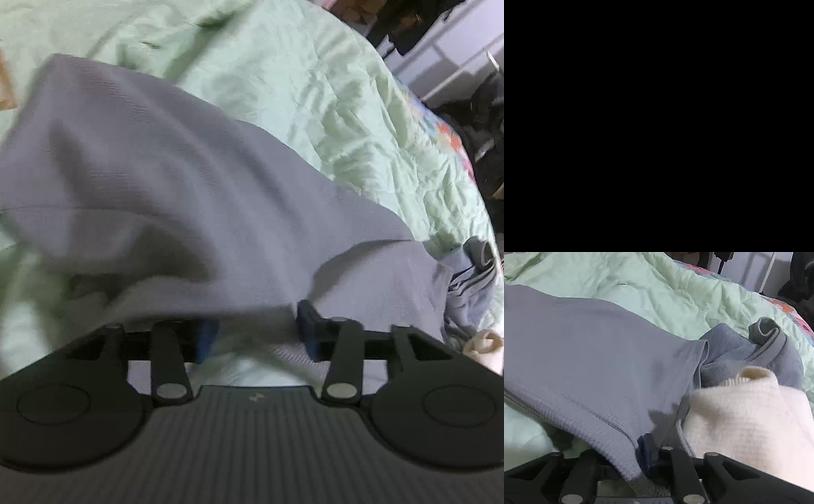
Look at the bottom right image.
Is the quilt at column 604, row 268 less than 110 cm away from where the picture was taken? yes
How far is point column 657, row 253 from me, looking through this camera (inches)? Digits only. 19.9
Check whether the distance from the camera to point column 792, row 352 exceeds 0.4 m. no
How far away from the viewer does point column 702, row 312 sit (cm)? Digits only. 46.5
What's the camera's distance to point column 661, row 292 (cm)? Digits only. 45.0
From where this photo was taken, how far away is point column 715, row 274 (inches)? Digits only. 35.9
